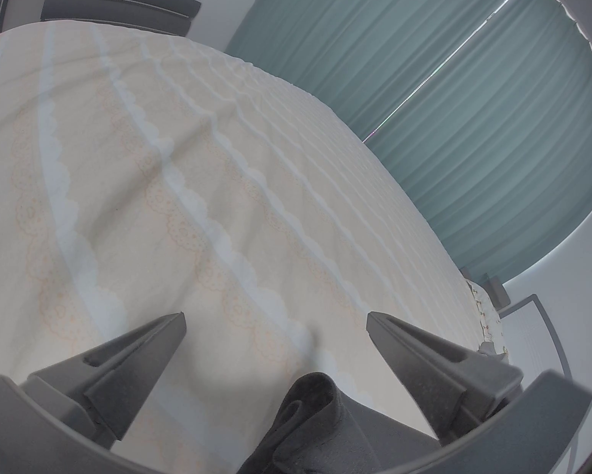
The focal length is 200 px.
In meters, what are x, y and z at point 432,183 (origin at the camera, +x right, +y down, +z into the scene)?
(1.023, -0.370, 1.287)

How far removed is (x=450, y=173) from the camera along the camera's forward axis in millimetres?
1202

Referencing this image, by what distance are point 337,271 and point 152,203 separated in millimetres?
166

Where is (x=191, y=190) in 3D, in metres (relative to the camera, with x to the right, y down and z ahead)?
(-0.075, -0.033, 0.127)

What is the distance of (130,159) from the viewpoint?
3.91 inches

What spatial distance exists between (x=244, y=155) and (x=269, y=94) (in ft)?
1.113

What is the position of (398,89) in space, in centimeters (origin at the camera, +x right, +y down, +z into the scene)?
(75.6, -101.8, 110.6)

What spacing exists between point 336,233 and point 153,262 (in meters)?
0.187

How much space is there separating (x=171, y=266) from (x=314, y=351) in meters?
0.108

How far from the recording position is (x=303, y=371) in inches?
4.52

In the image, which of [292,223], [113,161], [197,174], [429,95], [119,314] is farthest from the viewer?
[429,95]

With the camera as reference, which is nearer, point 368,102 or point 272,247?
point 272,247

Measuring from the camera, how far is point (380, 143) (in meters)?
1.328

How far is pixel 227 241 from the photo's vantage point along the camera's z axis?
5.03 inches

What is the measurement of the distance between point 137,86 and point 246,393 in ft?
0.928

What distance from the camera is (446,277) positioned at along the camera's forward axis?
59.3 cm

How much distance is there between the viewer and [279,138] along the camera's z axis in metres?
0.275

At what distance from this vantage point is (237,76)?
0.357 meters

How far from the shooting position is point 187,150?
0.142 m

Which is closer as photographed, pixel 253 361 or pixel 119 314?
pixel 119 314

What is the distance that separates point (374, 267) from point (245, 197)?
184 mm

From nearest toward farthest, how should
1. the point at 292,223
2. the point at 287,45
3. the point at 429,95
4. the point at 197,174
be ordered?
the point at 197,174 < the point at 292,223 < the point at 429,95 < the point at 287,45

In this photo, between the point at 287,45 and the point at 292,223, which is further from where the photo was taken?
the point at 287,45
